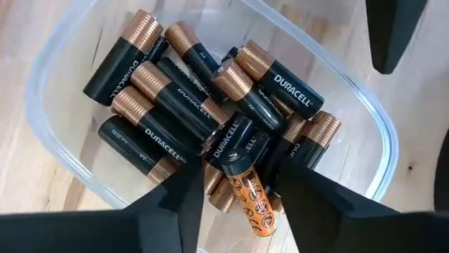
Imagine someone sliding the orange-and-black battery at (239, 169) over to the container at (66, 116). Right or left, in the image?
left
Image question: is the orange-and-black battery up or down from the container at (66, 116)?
down
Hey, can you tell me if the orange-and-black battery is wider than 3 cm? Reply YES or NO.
NO
